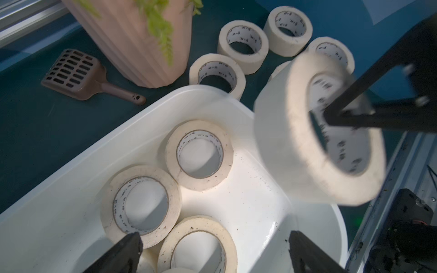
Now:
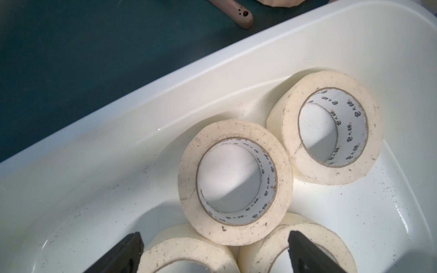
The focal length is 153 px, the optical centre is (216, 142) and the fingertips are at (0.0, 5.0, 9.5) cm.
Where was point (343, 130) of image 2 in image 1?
[218, 150]
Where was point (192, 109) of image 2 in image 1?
[104, 167]
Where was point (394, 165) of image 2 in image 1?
[257, 163]
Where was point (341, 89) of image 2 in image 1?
[201, 129]
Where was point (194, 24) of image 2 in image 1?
[107, 111]
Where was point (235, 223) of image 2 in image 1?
[145, 232]
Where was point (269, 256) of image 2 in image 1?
[169, 248]
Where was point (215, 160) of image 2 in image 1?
[137, 195]
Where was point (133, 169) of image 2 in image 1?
[75, 218]
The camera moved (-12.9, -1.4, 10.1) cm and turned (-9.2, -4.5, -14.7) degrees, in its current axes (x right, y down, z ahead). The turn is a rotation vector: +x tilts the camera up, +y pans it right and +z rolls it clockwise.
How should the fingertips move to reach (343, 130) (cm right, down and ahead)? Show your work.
Match in image 1: (218, 150)
Lens distortion: small
Corrected for the turn = (218, 150) rotated by (9.2, 4.5, 14.7) degrees = (231, 127)
Shift in x = 231 - 343 = -112 px
Pixels from centre = 231 - 216 = 15 px
Depth = (focal length × move right - pixels from centre × move ahead) / shift = (153 × (-12.9) - 15 × 10.1) / (-112) = (-1973.7 - 151.5) / (-112) = -2125.2 / (-112) = 19.0 cm
Right of the camera = (x - centre x) × depth / focal length = (343 - 216) × 19.0 / 153 = 15.8 cm
Down from the camera = (y - centre y) × depth / focal length = (130 - 142) × 19.0 / 153 = -1.5 cm
From the fingertips = (right, down, depth) - fingertips = (15.8, -1.5, 19.0) - (0.0, 5.0, 9.5) = (15.8, -6.5, 9.5) cm
If I closed now, would that point be between the fingertips? no
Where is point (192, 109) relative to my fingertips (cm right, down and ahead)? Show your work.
Match in image 1: (104, 167)
Lens distortion: small
Corrected for the turn = (104, 167) rotated by (9.2, 4.5, 14.7) degrees = (122, 116)
Shift in x = 122 - 192 = -70 px
Pixels from centre = 122 - 216 = -94 px
Depth = (focal length × move right - pixels from centre × move ahead) / shift = (153 × (-12.9) - (-94) × 10.1) / (-70) = (-1973.7 - (-949.4)) / (-70) = -1024.3 / (-70) = 14.6 cm
Right of the camera ≈ -2.3 cm
Down from the camera ≈ -2.9 cm
From the fingertips = (right, down, depth) - fingertips = (-2.3, -2.9, 14.6) - (0.0, 5.0, 9.5) = (-2.3, -7.9, 5.1) cm
If I closed now, would that point be between the fingertips? no
